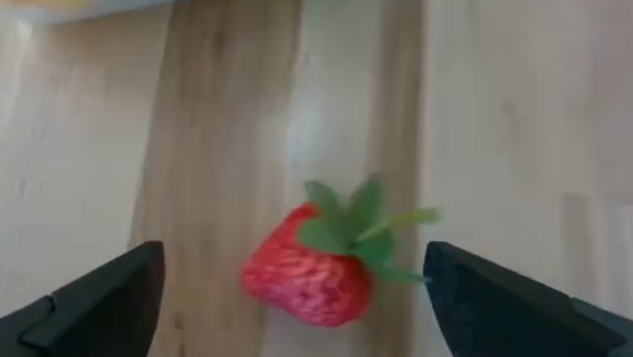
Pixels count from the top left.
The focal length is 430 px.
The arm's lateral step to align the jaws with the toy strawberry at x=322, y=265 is 0.4 cm right.
